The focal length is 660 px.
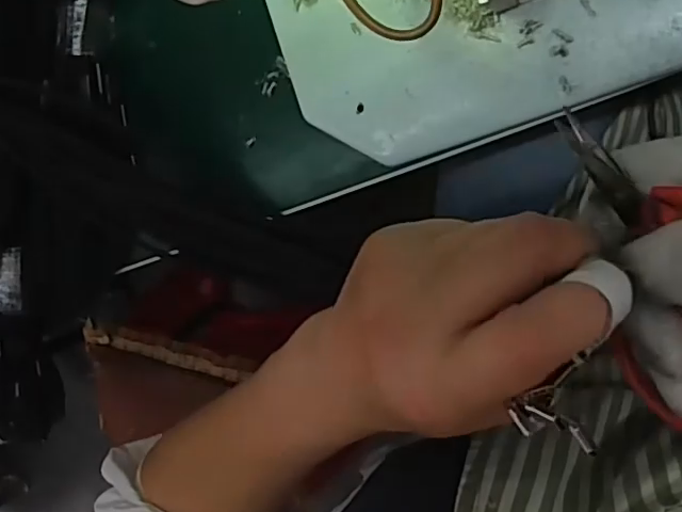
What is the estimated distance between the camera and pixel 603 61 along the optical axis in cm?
25.6

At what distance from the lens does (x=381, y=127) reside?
0.31m

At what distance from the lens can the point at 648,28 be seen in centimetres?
24.2

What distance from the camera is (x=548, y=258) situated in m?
0.17

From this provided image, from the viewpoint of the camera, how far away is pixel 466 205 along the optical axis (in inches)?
18.83

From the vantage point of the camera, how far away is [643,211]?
18.3 cm
